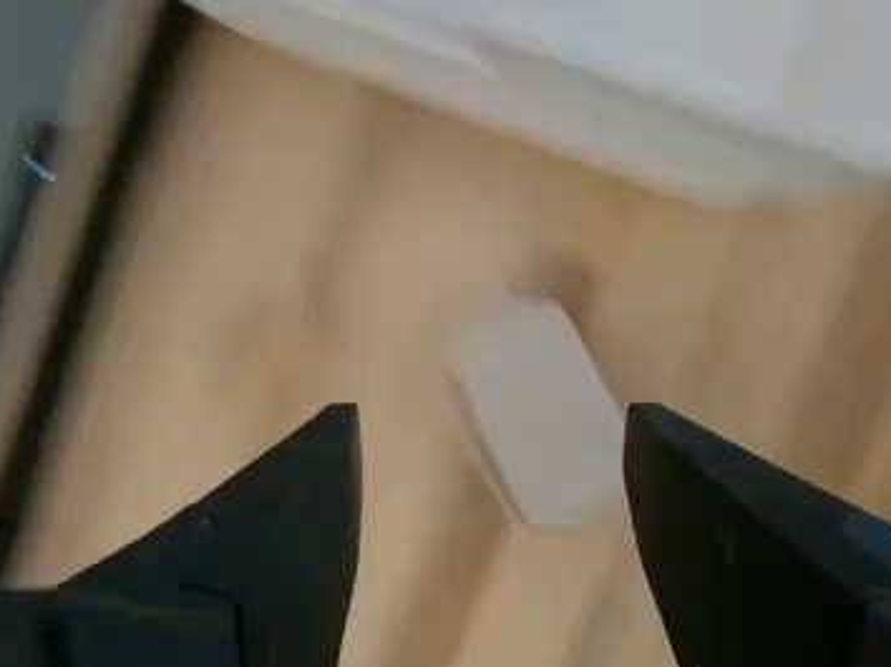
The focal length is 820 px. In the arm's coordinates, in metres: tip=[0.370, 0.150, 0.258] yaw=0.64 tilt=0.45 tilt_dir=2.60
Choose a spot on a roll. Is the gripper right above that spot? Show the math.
Roll: pixel (534, 416)
Going straight down, the gripper lands at: (559, 379)
Error right in the image ≈ -0.011 m
Error up in the image ≈ -0.017 m
Image right, in the arm's axes = (cos(yaw), sin(yaw)) = (cos(0.64), sin(0.64)) = (0.802, 0.597)
Image up, in the arm's axes = (-sin(yaw), cos(yaw)) = (-0.597, 0.802)
Move = error right × image right + error up × image up = -0.011 × (0.802, 0.597) + (-0.017) × (-0.597, 0.802) = (0.001, -0.020) m
New position = tip + move = (0.370, 0.150) + (0.001, -0.020) = (0.371, 0.130) m
Distance to move = √(0.001² + (-0.020)²) = 0.02002 m
Lined up (within 0.02 m)? 0.02002 ≥ 0.02, so no
